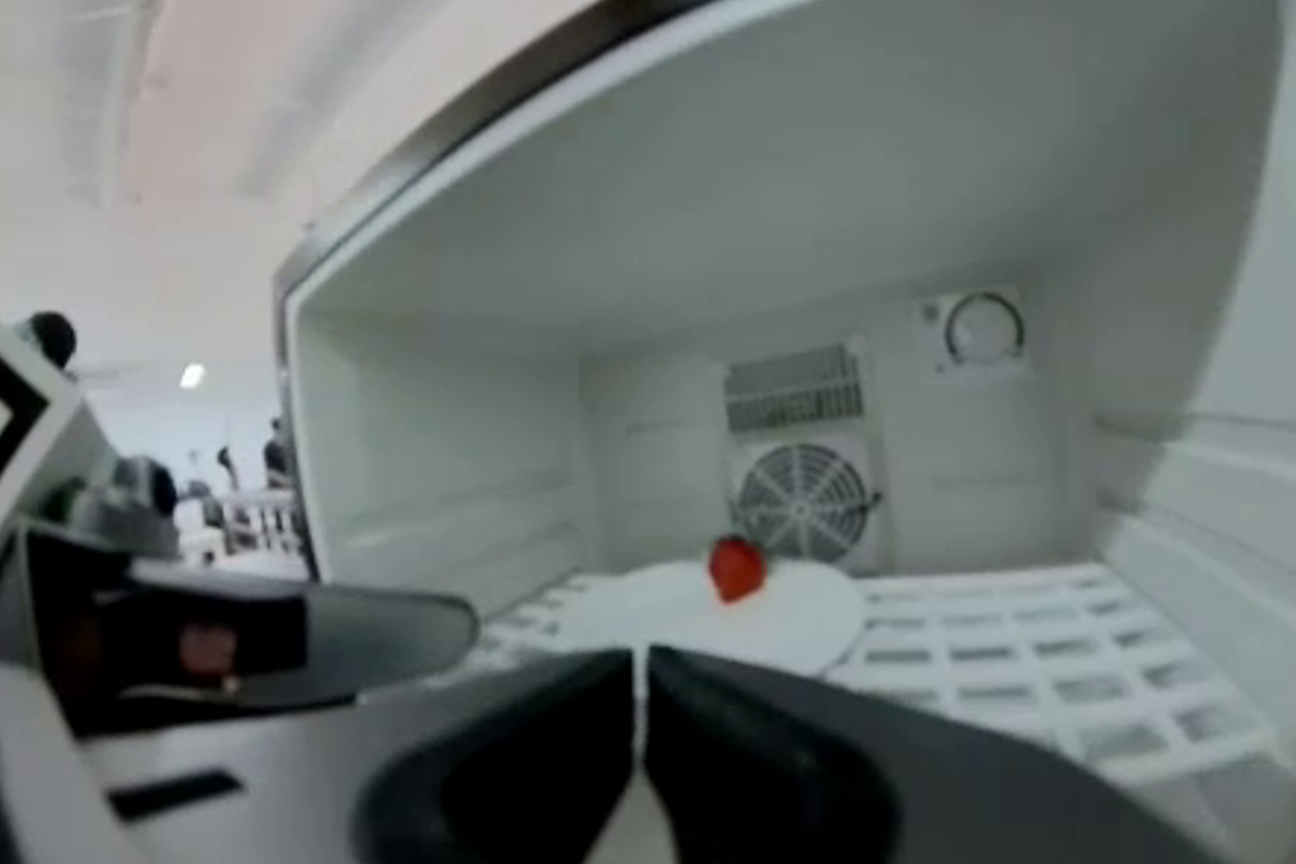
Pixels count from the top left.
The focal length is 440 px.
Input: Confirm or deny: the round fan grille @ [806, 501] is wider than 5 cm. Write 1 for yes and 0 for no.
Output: 1
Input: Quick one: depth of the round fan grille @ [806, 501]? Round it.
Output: 26 cm
